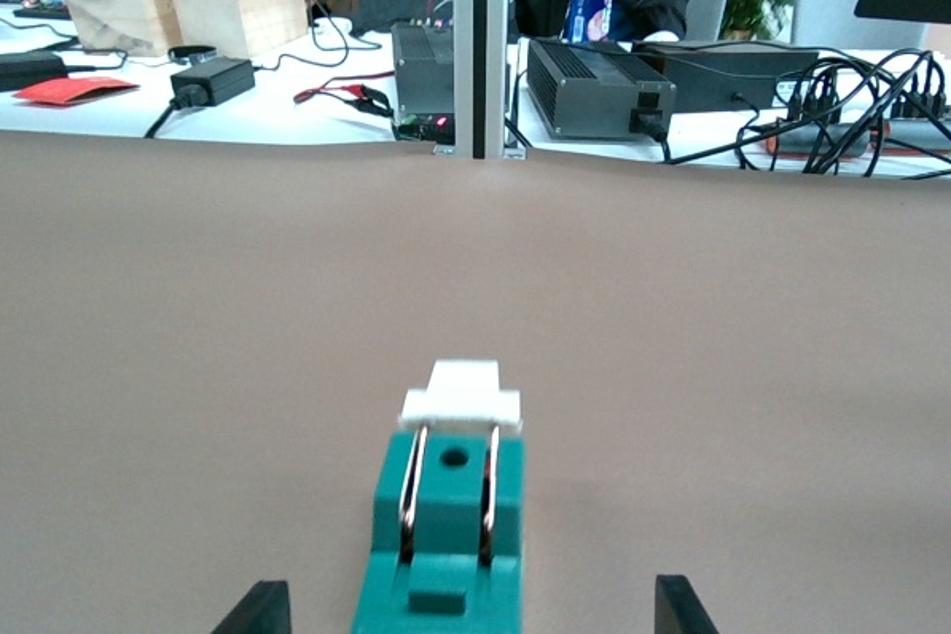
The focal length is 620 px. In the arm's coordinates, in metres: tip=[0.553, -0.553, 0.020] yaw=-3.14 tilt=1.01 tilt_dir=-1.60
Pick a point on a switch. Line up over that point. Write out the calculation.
Switch: pixel (438, 598)
Going straight down, the gripper lands at: (475, 590)
Offset right in the image ≈ -0.009 m
Offset up in the image ≈ -0.008 m
Image right, in the arm's axes = (cos(yaw), sin(yaw)) = (cos(-3.14), sin(-3.14)) = (-1.000, -0.002)
Image up, in the arm's axes = (-sin(yaw), cos(yaw)) = (0.002, -1.000)
Move = offset right × image right + offset up × image up = -0.009 × (-1.000, -0.002) + (-0.008) × (0.002, -1.000) = (0.009, 0.008) m
Target = tip + move = (0.553, -0.553) + (0.009, 0.008) = (0.562, -0.545) m
Length of the move = √(0.009² + 0.008²) = 0.012 m
Lined up to begin with (within 0.02 m)? 0.012 < 0.02, so yes
